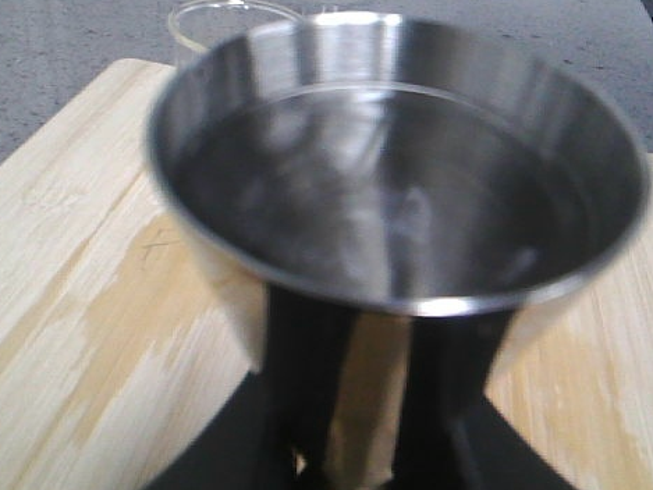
Prompt: Give me the range from the camera to pixel <397, 142>.
Response: around 10.5 centimeters

Prompt: Give me the range from the camera to pixel <396, 208>.
Response: around 10.6 centimeters

Prompt: Give me the range from the camera to pixel <81, 105>.
Response: around 29.7 centimeters

Prompt: Give me the range from the camera to pixel <518, 448>.
Response: around 7.8 centimeters

Prompt: Give me the range from the camera to pixel <572, 316>.
Response: around 23.1 centimeters

